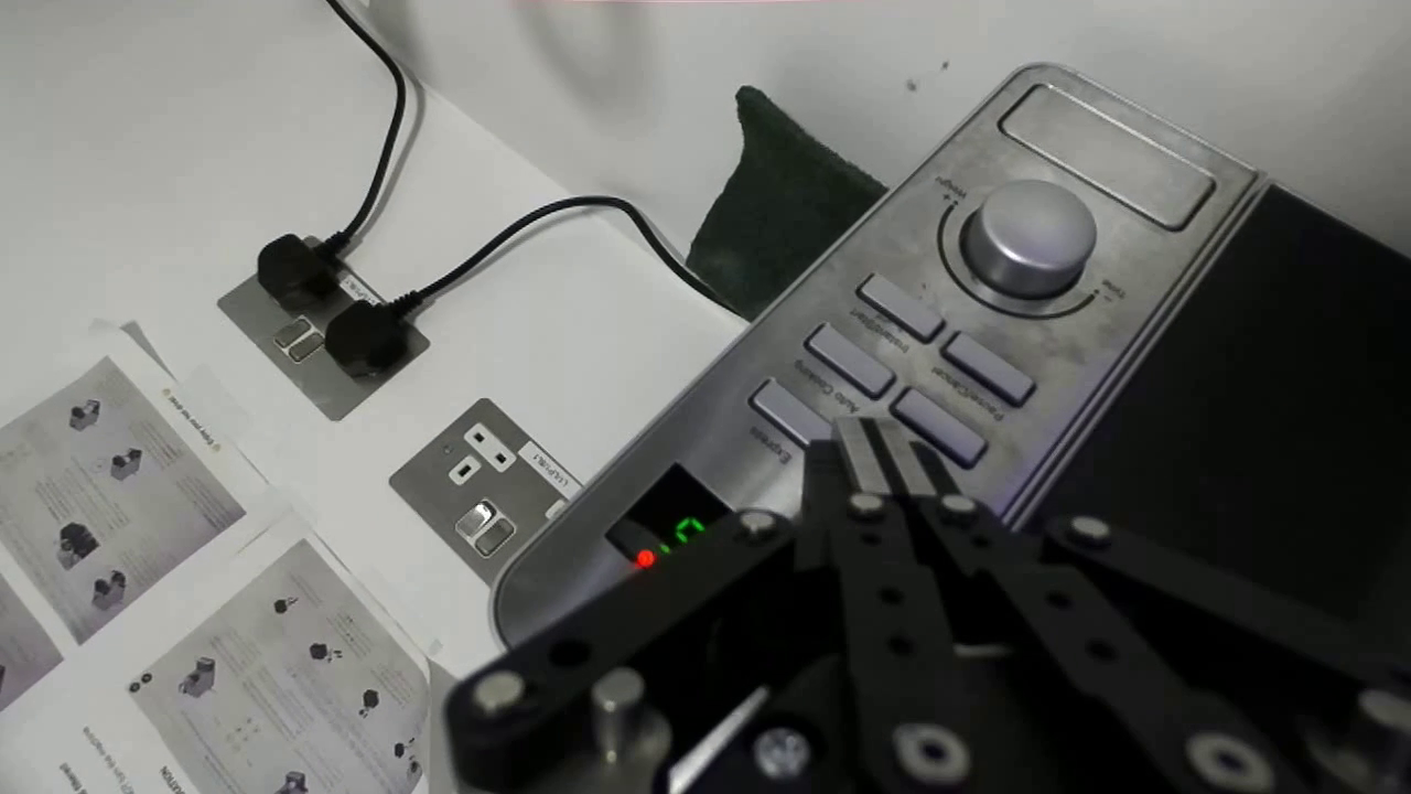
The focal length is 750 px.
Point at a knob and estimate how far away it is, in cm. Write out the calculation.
Location: (1033, 238)
Opposite edges: (974, 211), (1084, 267)
Apparent size = √((1084 − 974)² + (267 − 211)²) = 123 px
Real size ≈ 3.1 cm
Distance = focal length × real size / apparent size = 750 × 3.1 / 123 = 18.9 cm
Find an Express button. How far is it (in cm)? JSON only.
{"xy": [789, 414], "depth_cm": 18.4}
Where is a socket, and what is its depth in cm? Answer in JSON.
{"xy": [456, 469], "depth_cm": 50.5}
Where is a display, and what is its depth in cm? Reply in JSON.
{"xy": [685, 503], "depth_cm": 17.5}
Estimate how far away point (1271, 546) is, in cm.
17.3
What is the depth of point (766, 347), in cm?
19.3
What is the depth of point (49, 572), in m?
0.480
